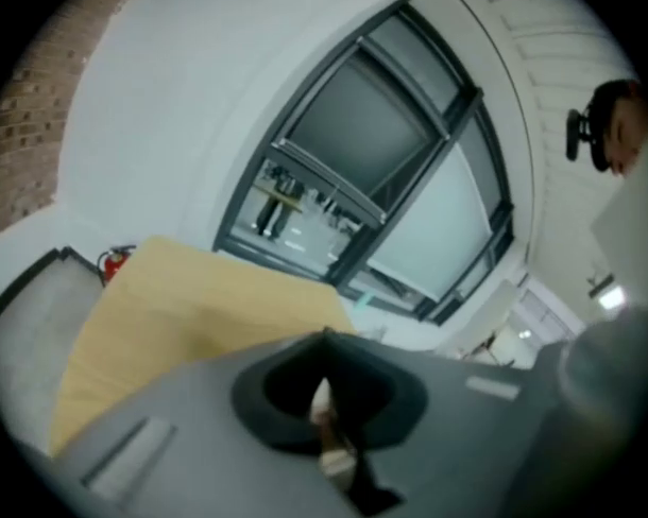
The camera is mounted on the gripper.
(1) Find the distance between the surface at 182,230 and the camera.
Solution: I'd say 51 centimetres.
(2) Find the distance between the surface at 295,298 and the camera.
Solution: I'd say 44 centimetres.
(3) Find the distance between the surface at 188,315 and the camera.
Solution: I'd say 23 centimetres.
(4) Find the distance between the surface at 419,124 and the camera.
Solution: I'd say 79 centimetres.
(5) Find the distance between the surface at 194,308 and the camera.
Solution: I'd say 25 centimetres.
